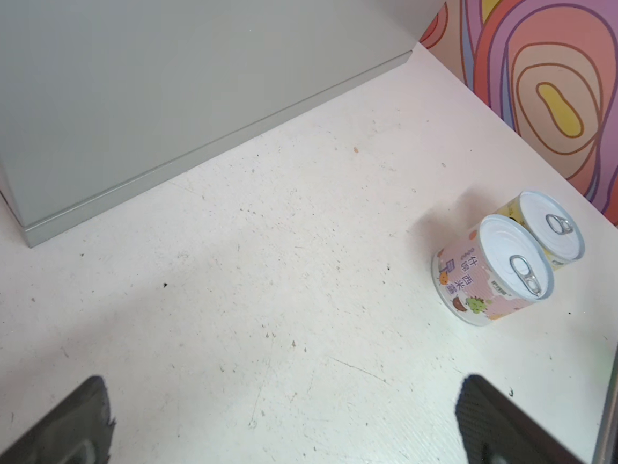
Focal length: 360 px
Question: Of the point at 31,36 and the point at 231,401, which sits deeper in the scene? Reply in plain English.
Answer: Ranking the point at 31,36 and the point at 231,401 by depth, the farther comes out as the point at 231,401.

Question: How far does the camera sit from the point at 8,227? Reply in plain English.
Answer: The distance from the camera to the point at 8,227 is 22.3 centimetres.

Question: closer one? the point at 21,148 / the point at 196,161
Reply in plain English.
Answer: Out of the point at 21,148 and the point at 196,161, closest to the camera is the point at 21,148.

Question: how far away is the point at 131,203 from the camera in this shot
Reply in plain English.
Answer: Along the camera's viewing axis, the point at 131,203 is 26.5 centimetres out.

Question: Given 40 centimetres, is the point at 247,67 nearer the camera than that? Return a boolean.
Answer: True

